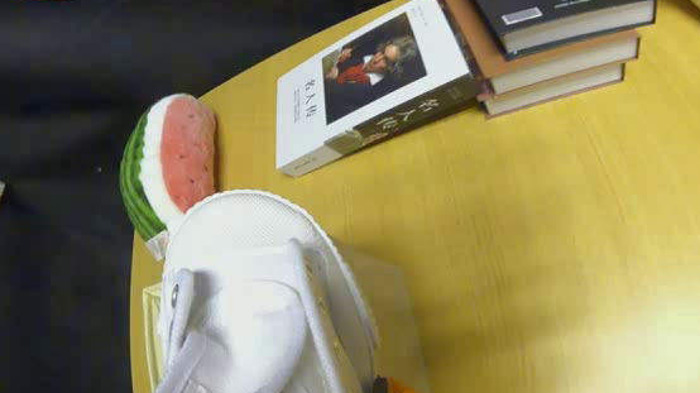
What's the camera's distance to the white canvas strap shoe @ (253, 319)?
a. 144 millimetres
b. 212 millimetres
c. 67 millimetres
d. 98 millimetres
a
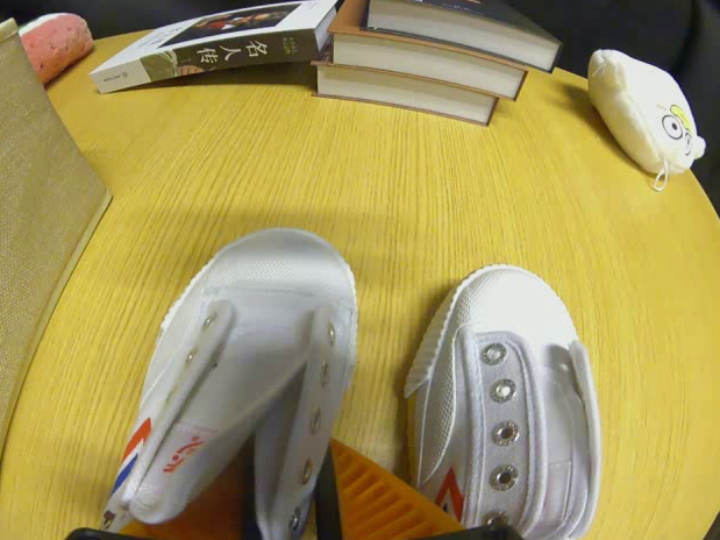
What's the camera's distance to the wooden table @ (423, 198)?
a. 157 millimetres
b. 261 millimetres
b
